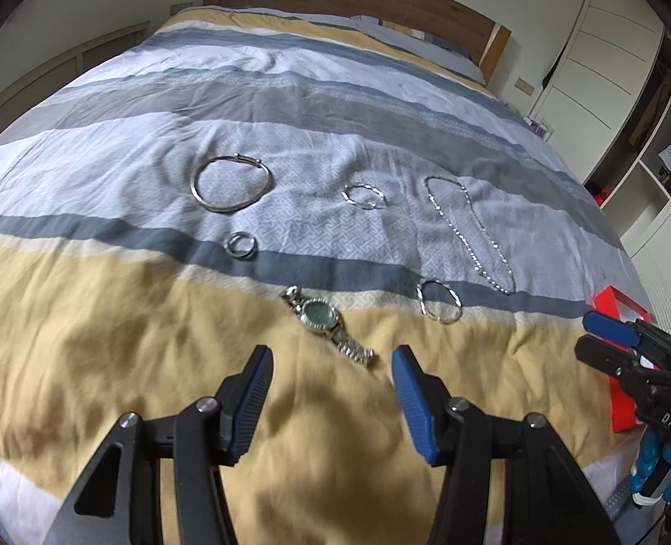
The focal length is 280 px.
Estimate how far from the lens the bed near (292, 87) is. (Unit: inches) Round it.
15
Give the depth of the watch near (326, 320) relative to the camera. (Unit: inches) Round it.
7
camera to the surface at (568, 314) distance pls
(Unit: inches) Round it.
9
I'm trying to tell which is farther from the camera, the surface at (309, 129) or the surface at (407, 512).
surface at (309, 129)
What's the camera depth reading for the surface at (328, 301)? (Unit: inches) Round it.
7
